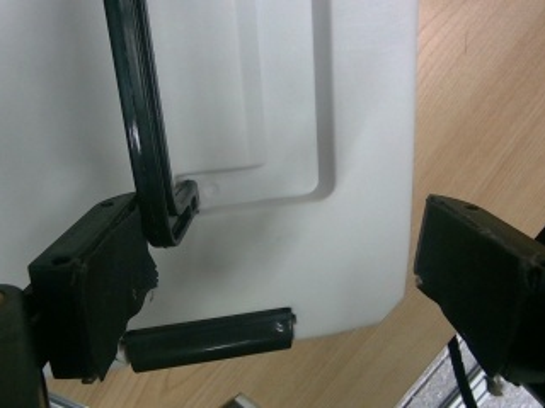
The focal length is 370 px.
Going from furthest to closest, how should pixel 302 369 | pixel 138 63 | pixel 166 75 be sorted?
pixel 302 369 → pixel 166 75 → pixel 138 63

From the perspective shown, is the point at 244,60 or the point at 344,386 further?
the point at 344,386

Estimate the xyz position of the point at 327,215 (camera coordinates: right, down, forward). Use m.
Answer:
(0.021, 0.004, 0.145)

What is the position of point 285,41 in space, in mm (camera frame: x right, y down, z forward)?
(4, -56, 128)

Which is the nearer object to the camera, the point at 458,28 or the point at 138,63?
the point at 138,63

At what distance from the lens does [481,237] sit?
80 mm

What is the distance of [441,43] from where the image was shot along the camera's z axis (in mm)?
162

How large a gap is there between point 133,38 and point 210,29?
0.055 metres

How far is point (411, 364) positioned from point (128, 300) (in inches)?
6.88

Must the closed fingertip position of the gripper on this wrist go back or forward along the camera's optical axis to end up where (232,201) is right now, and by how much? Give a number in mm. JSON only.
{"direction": "forward", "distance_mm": 26}

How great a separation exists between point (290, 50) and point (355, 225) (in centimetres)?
7.0

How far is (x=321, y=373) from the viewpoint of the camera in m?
0.194

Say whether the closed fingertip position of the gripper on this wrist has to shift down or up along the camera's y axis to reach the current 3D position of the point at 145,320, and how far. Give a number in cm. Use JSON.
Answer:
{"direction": "down", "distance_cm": 3.9}

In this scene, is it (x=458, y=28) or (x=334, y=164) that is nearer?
(x=334, y=164)

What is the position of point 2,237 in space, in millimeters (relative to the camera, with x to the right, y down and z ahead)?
(-96, 12, 124)

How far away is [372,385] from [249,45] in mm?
182

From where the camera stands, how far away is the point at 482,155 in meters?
0.179

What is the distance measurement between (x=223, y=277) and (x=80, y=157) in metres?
0.068

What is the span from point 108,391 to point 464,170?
0.200 m

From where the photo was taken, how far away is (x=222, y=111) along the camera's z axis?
130 mm

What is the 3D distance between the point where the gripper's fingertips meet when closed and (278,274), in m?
0.039

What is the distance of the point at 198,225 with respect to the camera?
13.8 cm

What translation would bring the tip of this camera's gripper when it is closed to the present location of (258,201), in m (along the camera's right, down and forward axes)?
(-0.008, -0.009, 0.028)

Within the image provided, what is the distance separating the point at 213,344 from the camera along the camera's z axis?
146 millimetres

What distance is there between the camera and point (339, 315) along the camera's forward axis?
0.511 feet

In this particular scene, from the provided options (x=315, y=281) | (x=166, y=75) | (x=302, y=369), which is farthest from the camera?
(x=302, y=369)

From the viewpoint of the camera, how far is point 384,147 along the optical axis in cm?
14.1
